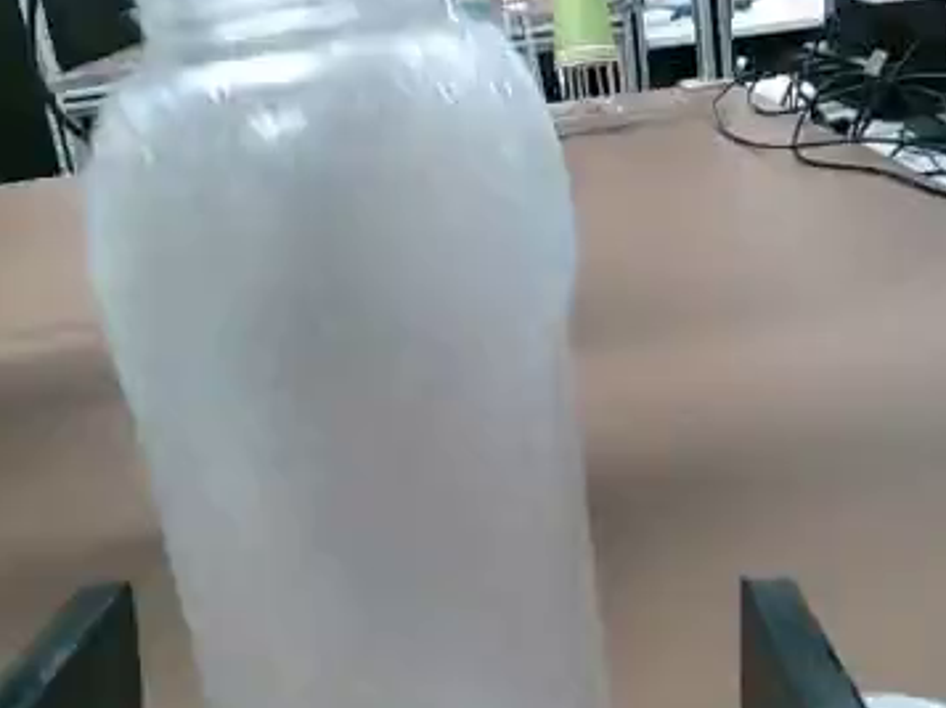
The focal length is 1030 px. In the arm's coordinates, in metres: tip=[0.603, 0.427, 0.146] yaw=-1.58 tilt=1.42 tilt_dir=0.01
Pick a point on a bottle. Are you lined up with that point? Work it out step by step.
Bottle: pixel (356, 391)
Going straight down, the gripper lands: below the image
Error right in the image ≈ -0.011 m
Error up in the image ≈ 0.013 m
Image right, in the arm's axes = (cos(yaw), sin(yaw)) = (cos(-1.58), sin(-1.58)) = (-0.009, -1.000)
Image up, in the arm's axes = (-sin(yaw), cos(yaw)) = (1.000, -0.009)
Move = error right · image right + error up · image up = -0.011 · (-0.009, -1.000) + 0.013 · (1.000, -0.009) = (0.013, 0.011) m
Target = tip + move = (0.603, 0.427) + (0.013, 0.011) = (0.616, 0.438) m
Distance to move = √(0.013² + 0.011²) = 0.017 m
Lined up (within 0.02 m)? 0.017 < 0.02, so yes
